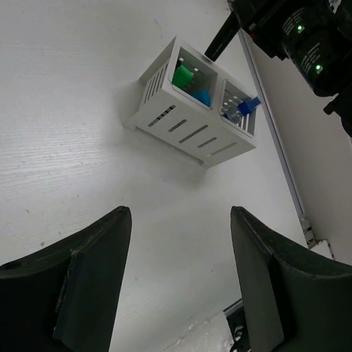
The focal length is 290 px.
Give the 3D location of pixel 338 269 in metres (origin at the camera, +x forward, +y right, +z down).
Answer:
(0.063, 0.037, 0.021)

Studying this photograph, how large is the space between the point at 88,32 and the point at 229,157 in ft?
1.06

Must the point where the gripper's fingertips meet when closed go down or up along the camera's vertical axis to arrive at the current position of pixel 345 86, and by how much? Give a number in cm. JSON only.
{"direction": "up", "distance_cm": 11.1}

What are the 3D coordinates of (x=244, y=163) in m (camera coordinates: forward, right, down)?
(0.636, 0.154, -0.027)

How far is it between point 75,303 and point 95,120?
1.364ft

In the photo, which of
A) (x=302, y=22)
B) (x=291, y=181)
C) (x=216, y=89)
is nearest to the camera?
(x=302, y=22)

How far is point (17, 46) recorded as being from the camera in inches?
16.81

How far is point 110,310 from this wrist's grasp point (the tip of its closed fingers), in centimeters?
5.8

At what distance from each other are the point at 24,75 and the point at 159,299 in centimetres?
38.8

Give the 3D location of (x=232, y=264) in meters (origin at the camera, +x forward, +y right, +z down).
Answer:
(0.544, 0.108, 0.170)

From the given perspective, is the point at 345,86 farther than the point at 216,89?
No

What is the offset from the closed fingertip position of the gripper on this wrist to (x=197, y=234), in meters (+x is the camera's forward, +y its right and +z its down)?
(0.368, 0.037, 0.088)

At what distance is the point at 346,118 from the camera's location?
0.28m

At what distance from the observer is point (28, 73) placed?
425mm

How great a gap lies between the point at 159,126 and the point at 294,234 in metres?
0.43

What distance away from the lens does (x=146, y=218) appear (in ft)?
1.54

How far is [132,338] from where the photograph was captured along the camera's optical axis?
0.41 metres

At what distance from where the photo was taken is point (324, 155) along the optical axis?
0.70 meters

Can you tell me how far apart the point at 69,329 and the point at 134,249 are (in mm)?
378

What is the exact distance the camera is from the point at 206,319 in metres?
0.48

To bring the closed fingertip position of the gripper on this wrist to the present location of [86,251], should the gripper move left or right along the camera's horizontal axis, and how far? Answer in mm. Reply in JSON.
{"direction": "left", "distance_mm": 30}

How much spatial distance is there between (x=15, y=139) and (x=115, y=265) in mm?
345

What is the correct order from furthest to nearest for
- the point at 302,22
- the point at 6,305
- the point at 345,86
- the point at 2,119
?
the point at 2,119 → the point at 302,22 → the point at 345,86 → the point at 6,305

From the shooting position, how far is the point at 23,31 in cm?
43.7

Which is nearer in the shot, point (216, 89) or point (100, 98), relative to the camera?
point (216, 89)

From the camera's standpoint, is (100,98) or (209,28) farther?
(209,28)

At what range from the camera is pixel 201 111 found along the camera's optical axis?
16.43 inches
